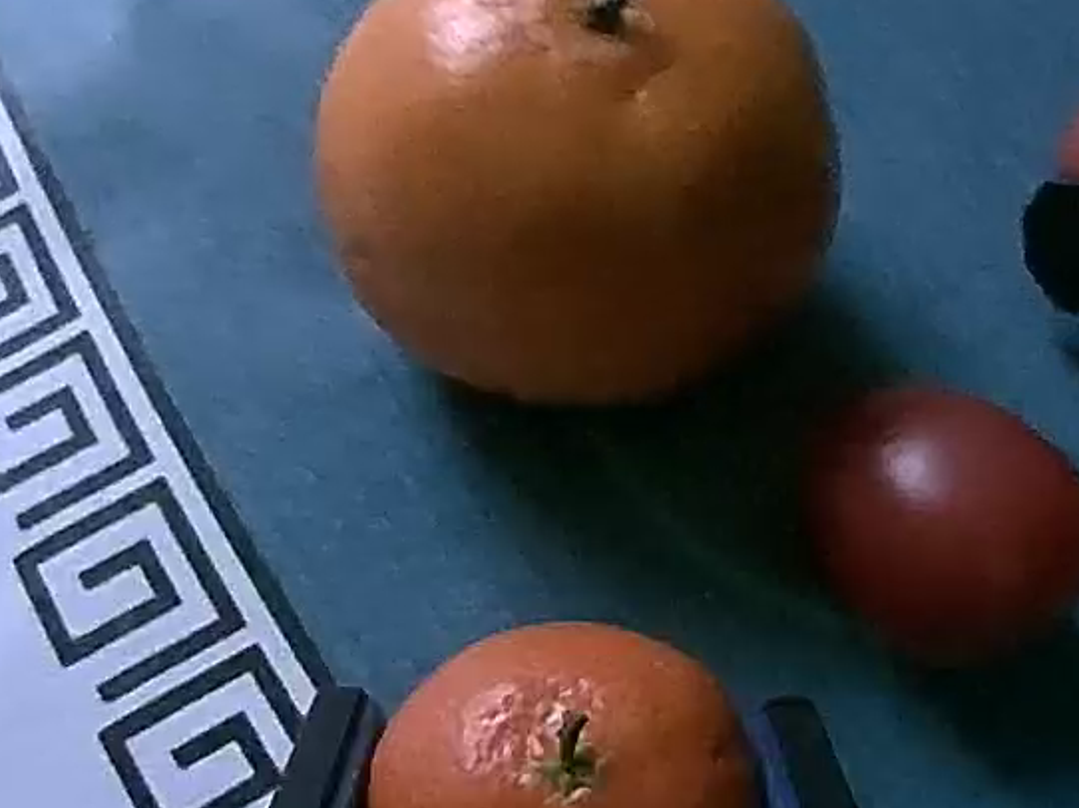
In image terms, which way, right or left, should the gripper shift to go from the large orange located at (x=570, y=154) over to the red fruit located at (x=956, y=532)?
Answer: right
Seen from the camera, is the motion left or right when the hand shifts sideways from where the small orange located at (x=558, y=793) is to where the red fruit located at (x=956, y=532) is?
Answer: right
